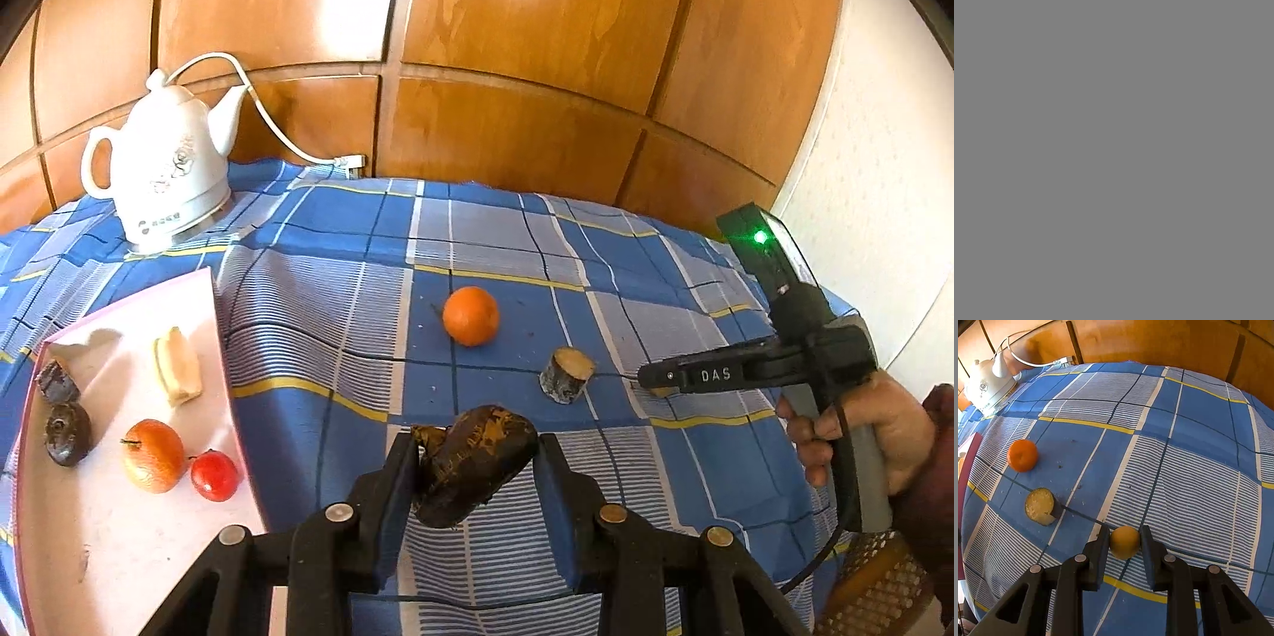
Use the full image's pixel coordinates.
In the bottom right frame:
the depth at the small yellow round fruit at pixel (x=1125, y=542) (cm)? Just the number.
10.4

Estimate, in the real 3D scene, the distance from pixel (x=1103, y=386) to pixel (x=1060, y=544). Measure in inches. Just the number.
9.8

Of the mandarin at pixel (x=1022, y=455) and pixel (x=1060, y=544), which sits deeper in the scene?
mandarin at pixel (x=1022, y=455)

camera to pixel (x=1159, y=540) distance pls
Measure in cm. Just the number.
11.9

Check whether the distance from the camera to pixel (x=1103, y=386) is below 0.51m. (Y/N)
Y

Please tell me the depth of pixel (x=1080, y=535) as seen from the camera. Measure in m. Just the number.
0.130

